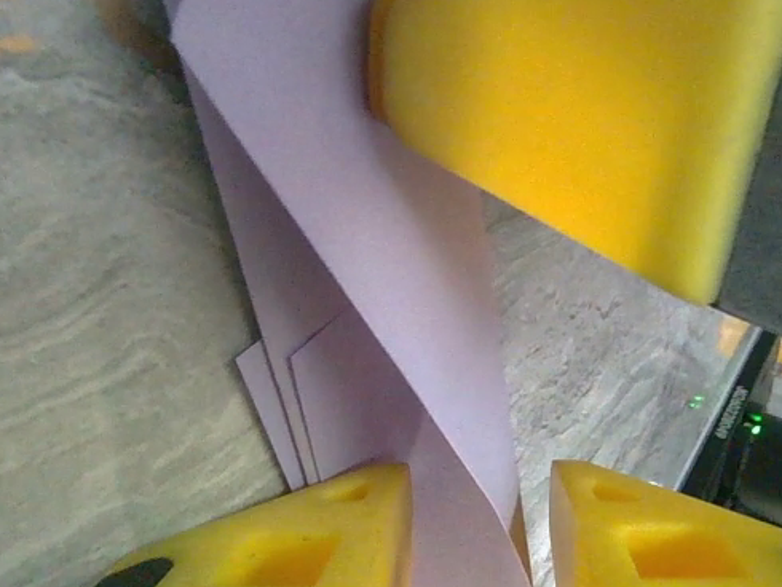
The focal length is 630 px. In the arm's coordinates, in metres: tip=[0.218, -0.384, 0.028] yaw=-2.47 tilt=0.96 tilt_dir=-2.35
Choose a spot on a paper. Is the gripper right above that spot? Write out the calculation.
Paper: at (380, 324)
Where the gripper would land: (417, 467)
Offset right in the image: about -0.005 m
Offset up in the image: about 0.027 m
Image right, in the arm's axes = (cos(yaw), sin(yaw)) = (cos(-2.47), sin(-2.47)) = (-0.783, -0.622)
Image up, in the arm's axes = (-sin(yaw), cos(yaw)) = (0.622, -0.783)
Move = offset right * image right + offset up * image up = -0.005 * (-0.783, -0.622) + 0.027 * (0.622, -0.783) = (0.021, -0.018) m
Target = tip + move = (0.218, -0.384) + (0.021, -0.018) = (0.239, -0.402) m
Distance to move = sqrt(0.021^2 + (-0.018)^2) = 0.028 m
Lined up (within 0.02 m)? 0.028 >= 0.02, so no
